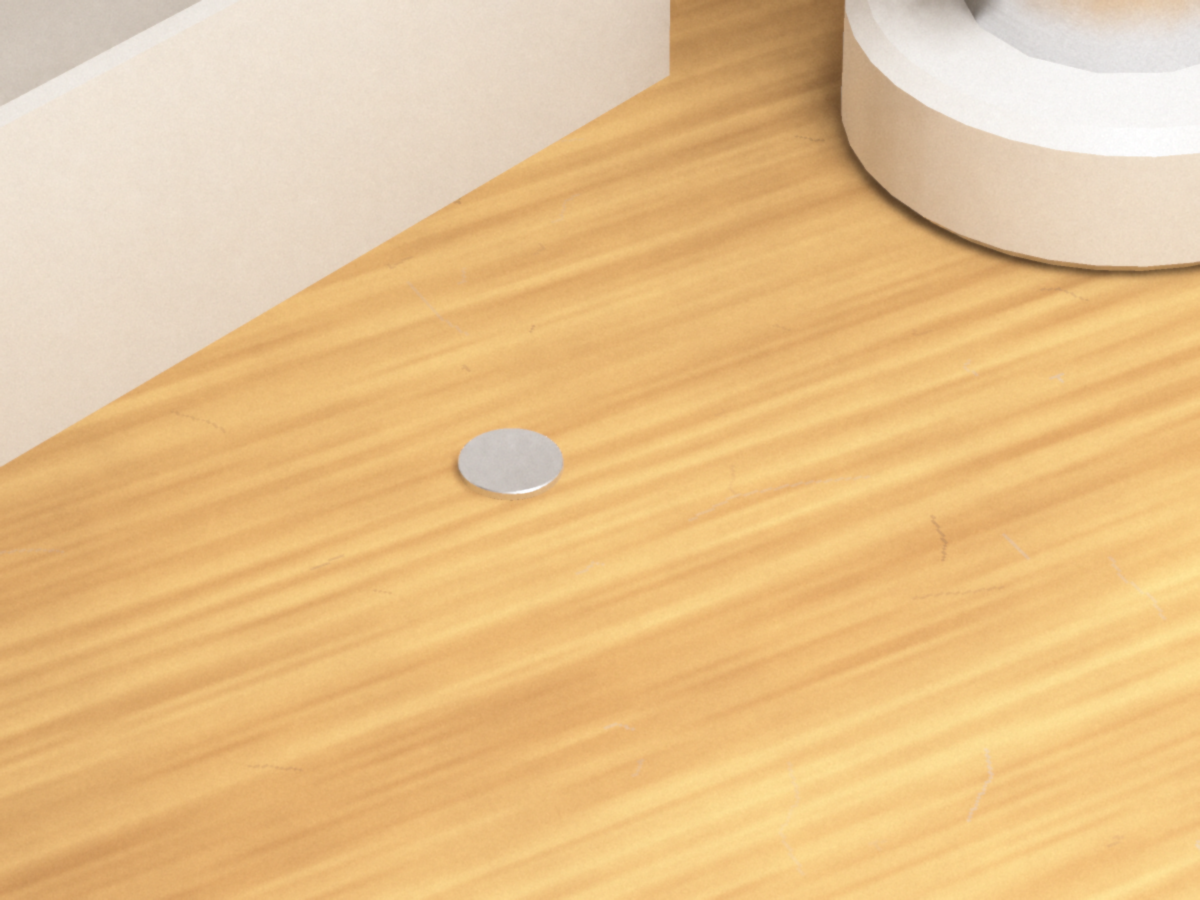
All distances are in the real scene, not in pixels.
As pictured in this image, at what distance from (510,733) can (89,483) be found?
0.360ft

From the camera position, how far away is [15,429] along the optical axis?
2.931 ft

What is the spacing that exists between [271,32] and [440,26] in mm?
50

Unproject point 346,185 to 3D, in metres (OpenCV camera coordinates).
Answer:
(-0.051, -0.054, 0.937)

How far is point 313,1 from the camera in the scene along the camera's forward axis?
90.4cm

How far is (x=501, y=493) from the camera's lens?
0.89m

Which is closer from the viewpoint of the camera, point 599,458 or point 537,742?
point 537,742

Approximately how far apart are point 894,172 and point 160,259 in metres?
0.16

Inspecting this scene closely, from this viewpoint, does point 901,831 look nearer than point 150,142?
Yes

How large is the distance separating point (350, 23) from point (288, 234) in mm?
45

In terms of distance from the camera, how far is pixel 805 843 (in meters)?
0.81

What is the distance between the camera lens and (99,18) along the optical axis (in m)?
1.02

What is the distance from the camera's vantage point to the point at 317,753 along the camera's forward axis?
0.83 m

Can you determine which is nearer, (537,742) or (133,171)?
(537,742)

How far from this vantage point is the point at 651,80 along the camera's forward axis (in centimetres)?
99.9

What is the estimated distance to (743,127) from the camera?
0.99 metres

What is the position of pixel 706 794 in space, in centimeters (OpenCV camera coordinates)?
(1.9, 6.1, 82.0)

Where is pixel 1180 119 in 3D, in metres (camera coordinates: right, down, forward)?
(0.116, -0.066, 0.927)

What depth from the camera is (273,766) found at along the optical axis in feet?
2.71

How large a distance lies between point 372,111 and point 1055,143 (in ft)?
0.45

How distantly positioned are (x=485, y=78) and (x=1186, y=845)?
24.2 cm
